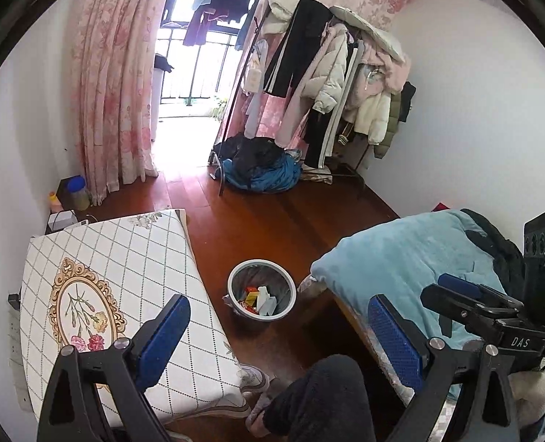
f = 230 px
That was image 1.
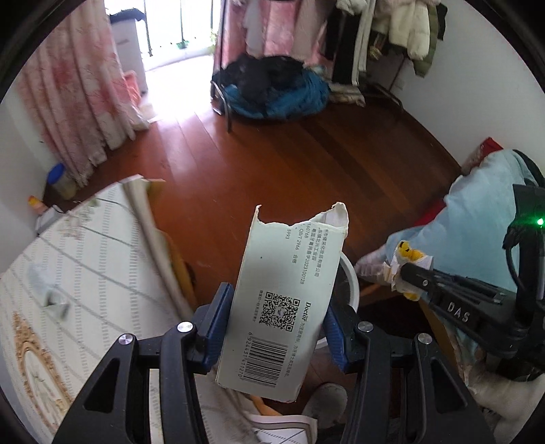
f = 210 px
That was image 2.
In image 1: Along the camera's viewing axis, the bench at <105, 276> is 445 millimetres out.
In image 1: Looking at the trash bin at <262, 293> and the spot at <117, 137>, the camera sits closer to the trash bin at <262, 293>.
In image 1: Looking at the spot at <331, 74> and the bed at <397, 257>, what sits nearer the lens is the bed at <397, 257>.
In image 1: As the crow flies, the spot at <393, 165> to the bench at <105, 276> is 2148 millimetres.
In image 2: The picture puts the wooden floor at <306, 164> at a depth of 915 millimetres.
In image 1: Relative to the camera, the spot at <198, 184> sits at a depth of 1496 millimetres.
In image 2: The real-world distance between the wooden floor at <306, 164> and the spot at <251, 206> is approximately 344 millimetres.
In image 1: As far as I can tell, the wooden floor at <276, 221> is 1438 millimetres from the camera.
